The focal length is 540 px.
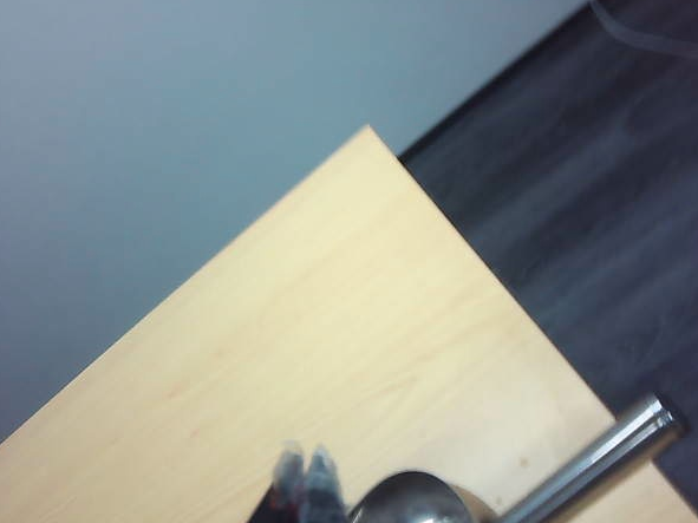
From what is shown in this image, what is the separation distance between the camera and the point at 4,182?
1.541m

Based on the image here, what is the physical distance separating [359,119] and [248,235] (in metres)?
1.181

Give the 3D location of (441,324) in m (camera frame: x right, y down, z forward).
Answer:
(0.070, 0.048, 0.409)

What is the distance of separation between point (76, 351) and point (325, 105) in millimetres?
1242

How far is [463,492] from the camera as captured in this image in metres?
0.286

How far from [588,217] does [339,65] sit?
2.854 ft

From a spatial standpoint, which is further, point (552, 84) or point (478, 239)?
point (552, 84)

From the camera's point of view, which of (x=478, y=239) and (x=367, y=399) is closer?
(x=367, y=399)

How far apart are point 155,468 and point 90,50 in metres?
1.271

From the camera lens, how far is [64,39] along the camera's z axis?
139.1cm

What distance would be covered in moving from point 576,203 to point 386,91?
723mm

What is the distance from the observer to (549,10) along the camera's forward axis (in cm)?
179.5

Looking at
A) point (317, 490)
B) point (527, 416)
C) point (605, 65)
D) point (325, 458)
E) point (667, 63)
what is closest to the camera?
point (317, 490)

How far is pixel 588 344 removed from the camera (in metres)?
1.165

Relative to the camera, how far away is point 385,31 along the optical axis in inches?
65.60

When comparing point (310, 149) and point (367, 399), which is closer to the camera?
point (367, 399)

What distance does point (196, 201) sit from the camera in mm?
1756

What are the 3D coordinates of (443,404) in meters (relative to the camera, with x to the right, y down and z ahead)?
(0.064, 0.097, 0.365)

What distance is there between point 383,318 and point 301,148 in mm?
1401

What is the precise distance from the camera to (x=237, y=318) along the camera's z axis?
599 millimetres

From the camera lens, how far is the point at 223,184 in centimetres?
175.6

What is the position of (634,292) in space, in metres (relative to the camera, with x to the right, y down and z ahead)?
(0.627, 0.067, 1.174)

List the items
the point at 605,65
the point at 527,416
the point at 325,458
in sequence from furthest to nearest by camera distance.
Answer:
1. the point at 605,65
2. the point at 325,458
3. the point at 527,416
